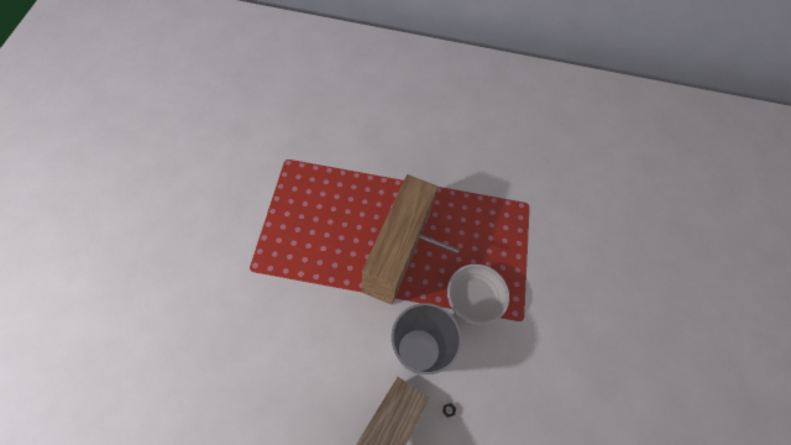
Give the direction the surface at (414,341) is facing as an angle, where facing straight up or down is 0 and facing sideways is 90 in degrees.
About 0 degrees.
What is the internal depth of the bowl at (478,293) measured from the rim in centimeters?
About 2.2 cm.
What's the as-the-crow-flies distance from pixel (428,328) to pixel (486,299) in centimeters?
About 10.0 cm.
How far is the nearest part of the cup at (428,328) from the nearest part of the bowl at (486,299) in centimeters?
About 3.3 cm.
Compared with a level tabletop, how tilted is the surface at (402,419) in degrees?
About 34 degrees.
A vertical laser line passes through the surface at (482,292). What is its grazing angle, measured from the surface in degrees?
About 90 degrees.
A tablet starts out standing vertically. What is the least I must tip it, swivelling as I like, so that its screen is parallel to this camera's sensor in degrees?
About 64 degrees.
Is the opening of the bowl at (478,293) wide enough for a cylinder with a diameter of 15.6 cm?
No.
